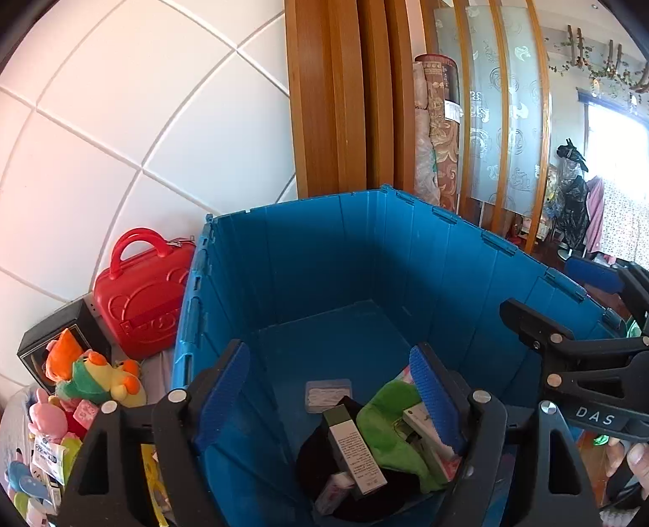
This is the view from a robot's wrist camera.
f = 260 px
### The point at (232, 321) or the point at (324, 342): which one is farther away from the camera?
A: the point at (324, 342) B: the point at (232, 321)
A

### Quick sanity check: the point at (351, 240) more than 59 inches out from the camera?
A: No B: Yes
A

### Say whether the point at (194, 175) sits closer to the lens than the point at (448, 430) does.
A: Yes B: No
B

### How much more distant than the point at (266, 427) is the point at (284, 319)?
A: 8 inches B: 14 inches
B

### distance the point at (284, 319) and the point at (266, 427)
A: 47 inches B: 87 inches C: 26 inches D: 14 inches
D

